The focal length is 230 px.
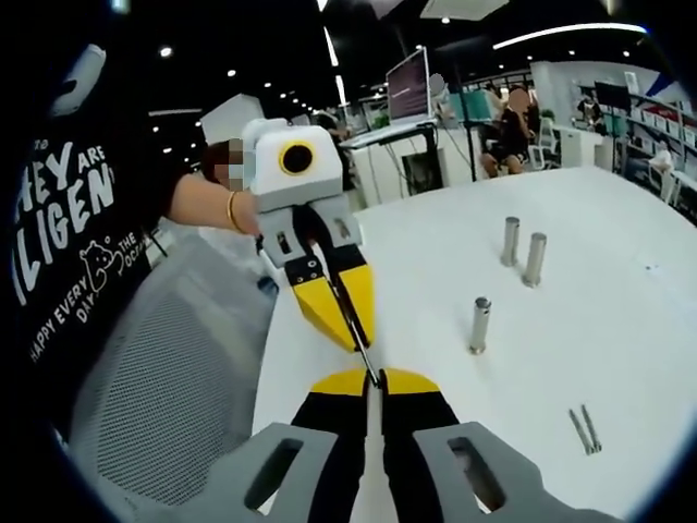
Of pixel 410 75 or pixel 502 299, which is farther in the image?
pixel 410 75

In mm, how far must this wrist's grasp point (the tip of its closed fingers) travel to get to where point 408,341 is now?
106

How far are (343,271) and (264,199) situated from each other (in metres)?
0.087

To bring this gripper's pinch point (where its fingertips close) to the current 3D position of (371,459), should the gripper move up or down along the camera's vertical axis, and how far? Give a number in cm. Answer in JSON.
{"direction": "down", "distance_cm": 8.9}

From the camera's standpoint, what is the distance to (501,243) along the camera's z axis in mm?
307

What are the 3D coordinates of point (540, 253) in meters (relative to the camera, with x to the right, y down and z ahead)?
(0.195, -0.014, 0.198)

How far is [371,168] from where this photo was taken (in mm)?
1844

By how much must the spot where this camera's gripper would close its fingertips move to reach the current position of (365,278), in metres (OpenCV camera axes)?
(-0.003, -0.054, 0.012)

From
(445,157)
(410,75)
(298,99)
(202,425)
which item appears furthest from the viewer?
(298,99)

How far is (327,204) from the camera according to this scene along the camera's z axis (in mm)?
184

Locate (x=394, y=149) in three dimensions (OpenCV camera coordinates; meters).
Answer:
(0.280, -1.025, 1.841)

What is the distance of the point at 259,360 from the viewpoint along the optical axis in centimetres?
27.6

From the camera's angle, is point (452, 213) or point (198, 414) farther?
point (452, 213)

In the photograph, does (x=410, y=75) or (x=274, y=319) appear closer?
(x=274, y=319)

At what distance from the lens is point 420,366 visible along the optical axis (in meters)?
0.195

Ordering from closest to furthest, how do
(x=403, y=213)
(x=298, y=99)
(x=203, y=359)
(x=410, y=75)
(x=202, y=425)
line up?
1. (x=202, y=425)
2. (x=203, y=359)
3. (x=403, y=213)
4. (x=410, y=75)
5. (x=298, y=99)

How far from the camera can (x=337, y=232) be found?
6.54 inches

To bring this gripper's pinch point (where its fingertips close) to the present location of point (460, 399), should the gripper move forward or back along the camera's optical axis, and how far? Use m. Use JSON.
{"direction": "forward", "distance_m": 0.031}

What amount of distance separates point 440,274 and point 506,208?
245mm

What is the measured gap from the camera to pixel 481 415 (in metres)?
0.137

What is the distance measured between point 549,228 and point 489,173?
6.745 feet

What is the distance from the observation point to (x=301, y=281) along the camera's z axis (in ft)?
0.440

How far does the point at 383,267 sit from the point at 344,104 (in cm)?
515.7

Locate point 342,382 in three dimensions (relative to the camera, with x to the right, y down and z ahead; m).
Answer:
(-0.009, 0.050, 0.089)

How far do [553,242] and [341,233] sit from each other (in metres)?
0.332

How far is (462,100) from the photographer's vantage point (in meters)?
1.266

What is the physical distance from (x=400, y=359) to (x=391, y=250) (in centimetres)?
20.1
